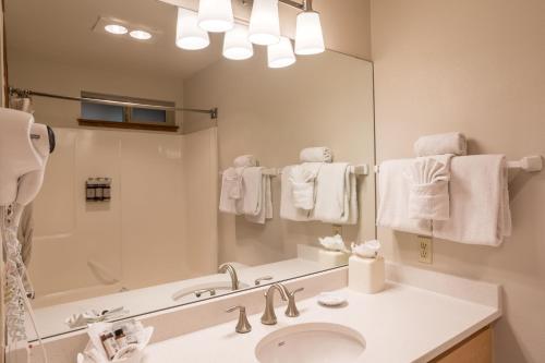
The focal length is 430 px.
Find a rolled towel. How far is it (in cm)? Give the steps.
Pixel: (441, 144)
Edges: (414, 146), (467, 143)
Span in pixels = √((467 - 414)² + (146 - 143)²) = 53 px
Physical span ≈ 18.7 cm
Distance = focal length · physical span / span in pixels = 430 · 18.7 / 53 = 151.7 cm
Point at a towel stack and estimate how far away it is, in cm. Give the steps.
Pixel: (446, 193)
Edges: (378, 181), (508, 204)
Span in pixels = √((508 - 378)² + (204 - 181)²) = 132 px
Physical span ≈ 45.4 cm
Distance = focal length · physical span / span in pixels = 430 · 45.4 / 132 = 147.9 cm
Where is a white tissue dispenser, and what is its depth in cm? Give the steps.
Pixel: (366, 274)
Edges: (348, 265), (384, 283)
Span in pixels = √((384 - 348)² + (283 - 265)²) = 40 px
Physical span ≈ 15.7 cm
Distance = focal length · physical span / span in pixels = 430 · 15.7 / 40 = 168.8 cm
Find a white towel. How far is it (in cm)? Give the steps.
Pixel: (477, 202)
Edges: (471, 243), (484, 155)
Span in pixels = √((484 - 471)² + (243 - 155)²) = 89 px
Physical span ≈ 29.6 cm
Distance = focal length · physical span / span in pixels = 430 · 29.6 / 89 = 143.0 cm
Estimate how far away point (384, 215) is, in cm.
169.9
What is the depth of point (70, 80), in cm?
121.0
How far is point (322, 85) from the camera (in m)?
1.847
